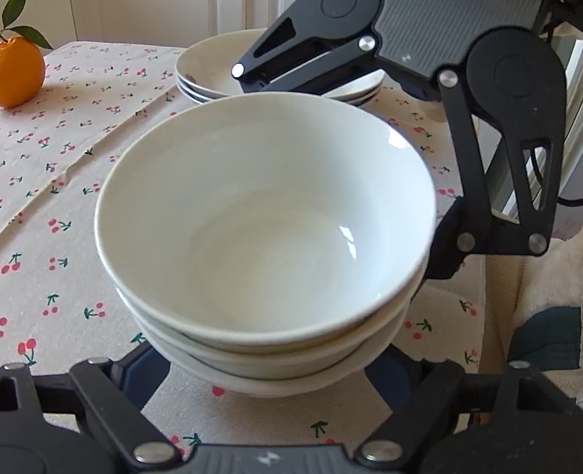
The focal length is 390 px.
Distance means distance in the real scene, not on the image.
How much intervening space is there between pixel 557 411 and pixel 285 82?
0.164 meters

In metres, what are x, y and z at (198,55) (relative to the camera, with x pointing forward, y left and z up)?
(0.331, 0.086, 0.172)

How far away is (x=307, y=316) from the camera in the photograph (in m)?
0.133

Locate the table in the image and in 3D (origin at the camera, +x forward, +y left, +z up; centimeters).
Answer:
(13, 219), at (21.4, 18.8, 1.3)

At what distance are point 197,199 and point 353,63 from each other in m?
0.088

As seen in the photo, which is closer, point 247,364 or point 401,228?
point 247,364

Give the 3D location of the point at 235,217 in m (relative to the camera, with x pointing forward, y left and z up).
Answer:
(0.158, 0.023, 0.008)

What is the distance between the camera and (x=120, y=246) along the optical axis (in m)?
0.112

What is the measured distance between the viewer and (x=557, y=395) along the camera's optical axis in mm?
72

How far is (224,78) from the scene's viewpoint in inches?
13.62

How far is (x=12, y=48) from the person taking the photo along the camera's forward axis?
0.979 ft

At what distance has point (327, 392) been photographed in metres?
0.163

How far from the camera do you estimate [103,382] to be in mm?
81

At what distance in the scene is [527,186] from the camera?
117 mm

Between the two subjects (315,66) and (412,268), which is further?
(315,66)

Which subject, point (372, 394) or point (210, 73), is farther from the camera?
point (210, 73)

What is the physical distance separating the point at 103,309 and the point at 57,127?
22.2cm

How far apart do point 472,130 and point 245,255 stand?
9.9 centimetres
